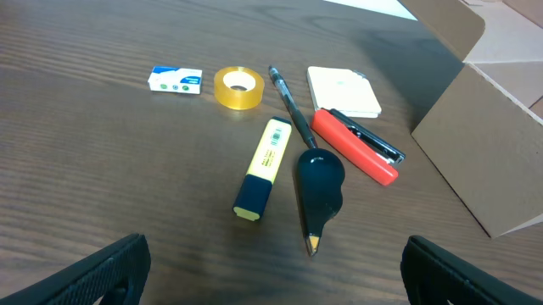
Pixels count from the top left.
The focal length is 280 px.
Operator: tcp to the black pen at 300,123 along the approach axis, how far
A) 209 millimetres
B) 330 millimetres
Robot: A)
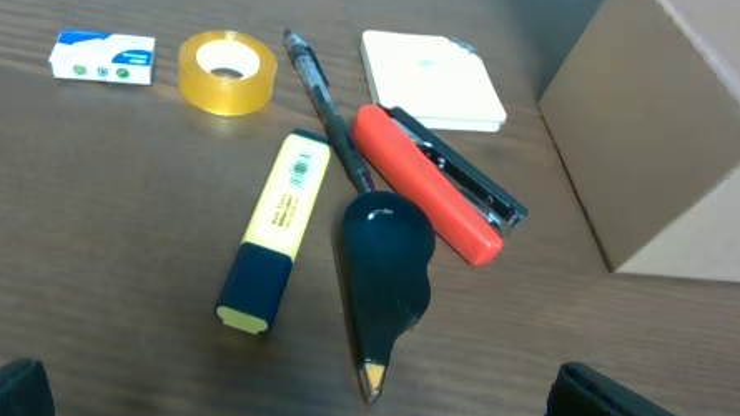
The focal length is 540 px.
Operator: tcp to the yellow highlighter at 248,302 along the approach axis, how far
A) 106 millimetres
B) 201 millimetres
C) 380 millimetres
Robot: A)
